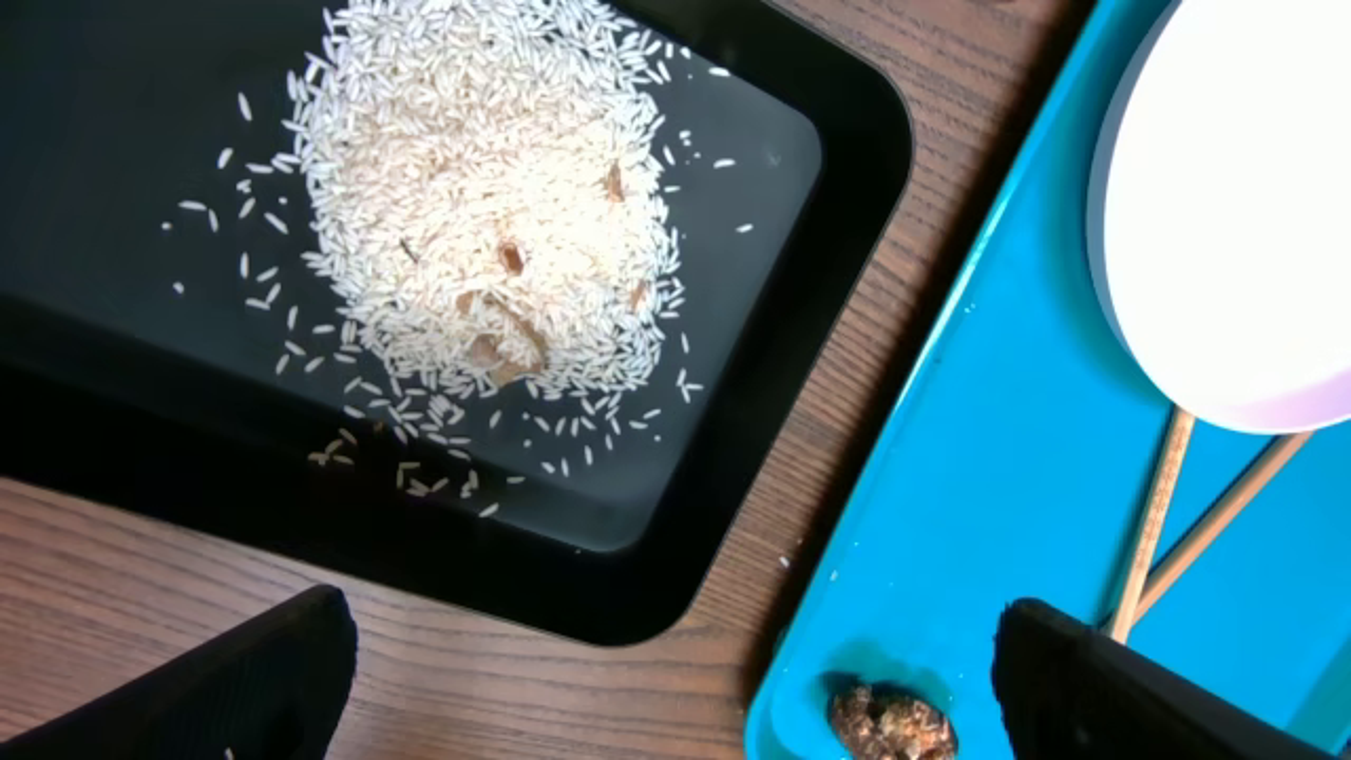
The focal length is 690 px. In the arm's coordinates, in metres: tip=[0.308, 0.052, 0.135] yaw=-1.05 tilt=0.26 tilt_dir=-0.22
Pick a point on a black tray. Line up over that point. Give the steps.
Black tray: pixel (161, 429)
Spot straight below the gripper: (600, 374)
Error right in the image ≈ -0.133 m
Error up in the image ≈ -0.013 m
Image right, in the arm's axes = (cos(yaw), sin(yaw)) = (cos(-1.05), sin(-1.05)) = (0.498, -0.867)
Image up, in the arm's axes = (-sin(yaw), cos(yaw)) = (0.867, 0.498)
Move = error right * image right + error up * image up = -0.133 * (0.498, -0.867) + (-0.013) * (0.867, 0.498) = (-0.078, 0.109) m
Goal = tip + move = (0.308, 0.052) + (-0.078, 0.109) = (0.230, 0.161) m
Distance to move = sqrt((-0.078)^2 + 0.109^2) = 0.134 m
Lined up before the move (within 0.02 m)? 0.134 >= 0.02, so no
